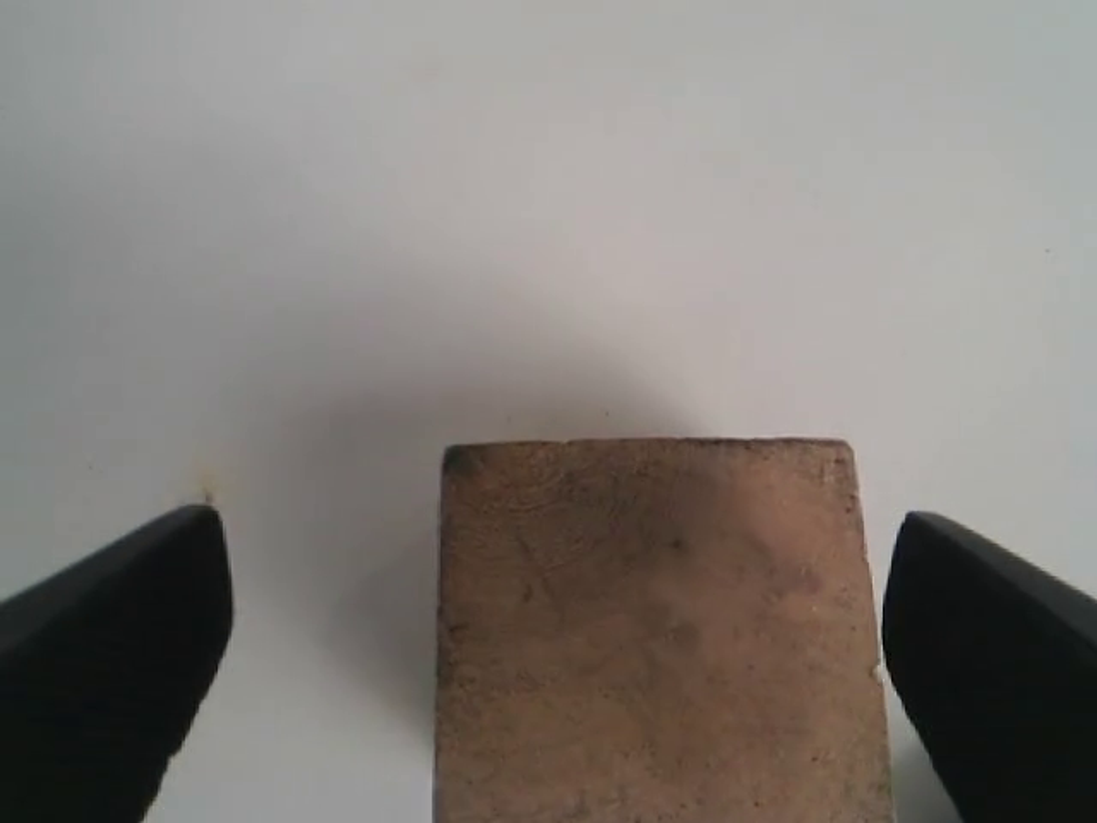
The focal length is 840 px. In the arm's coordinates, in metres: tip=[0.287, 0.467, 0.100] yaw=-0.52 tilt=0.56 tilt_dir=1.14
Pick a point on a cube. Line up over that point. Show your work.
Cube: pixel (660, 636)
Spot straight below the gripper: (562, 602)
Offset right in the picture: about 0.017 m
Offset up in the picture: about -0.006 m
Picture right, in the arm's axes = (cos(yaw), sin(yaw)) = (cos(-0.52), sin(-0.52)) = (0.868, -0.497)
Picture up, in the arm's axes = (-sin(yaw), cos(yaw)) = (0.497, 0.868)
Move = offset right * picture right + offset up * picture up = 0.017 * (0.868, -0.497) + (-0.006) * (0.497, 0.868) = (0.012, -0.014) m
New position = tip + move = (0.287, 0.467) + (0.012, -0.014) = (0.299, 0.453) m
Length of the move = sqrt(0.012^2 + (-0.014)^2) = 0.018 m
Lined up before moving (within 0.02 m)? 0.018 < 0.02, so yes
